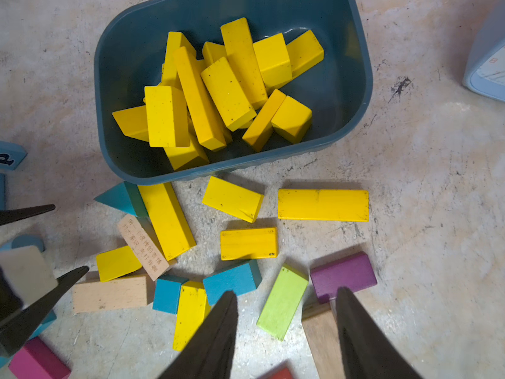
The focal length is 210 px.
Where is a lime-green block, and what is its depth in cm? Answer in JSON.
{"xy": [282, 302], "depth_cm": 21.0}
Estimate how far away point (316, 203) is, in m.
0.215
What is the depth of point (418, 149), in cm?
22.4
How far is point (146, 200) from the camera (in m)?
0.237
